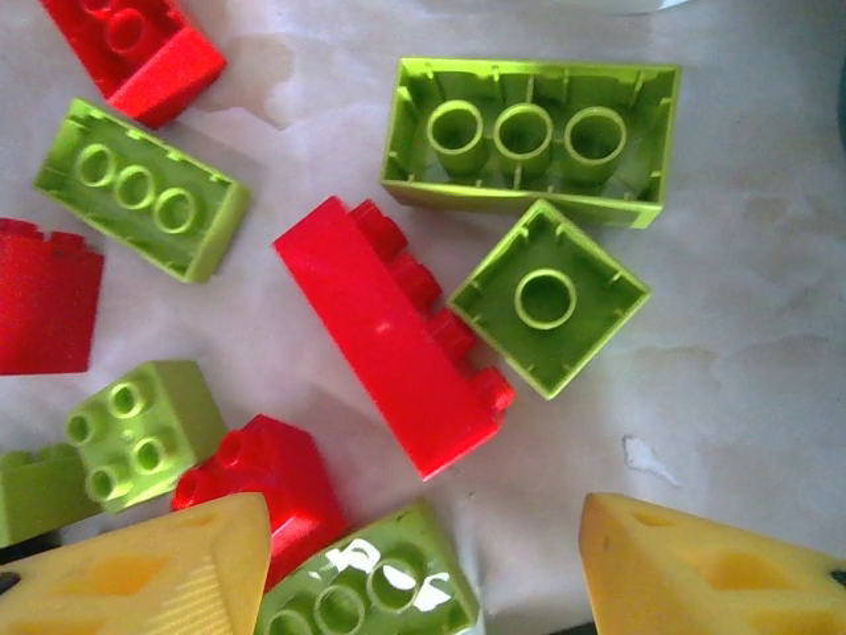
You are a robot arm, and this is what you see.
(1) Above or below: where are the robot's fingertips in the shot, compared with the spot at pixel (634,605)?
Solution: Above
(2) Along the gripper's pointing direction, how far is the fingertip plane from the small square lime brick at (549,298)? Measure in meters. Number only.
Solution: 0.040
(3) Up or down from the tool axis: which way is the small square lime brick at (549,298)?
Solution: up
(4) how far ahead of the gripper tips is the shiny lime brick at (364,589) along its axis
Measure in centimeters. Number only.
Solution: 1.9
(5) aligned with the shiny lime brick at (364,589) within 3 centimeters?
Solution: No
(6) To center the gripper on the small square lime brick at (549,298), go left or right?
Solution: right
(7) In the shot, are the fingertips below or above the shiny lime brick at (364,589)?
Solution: Above
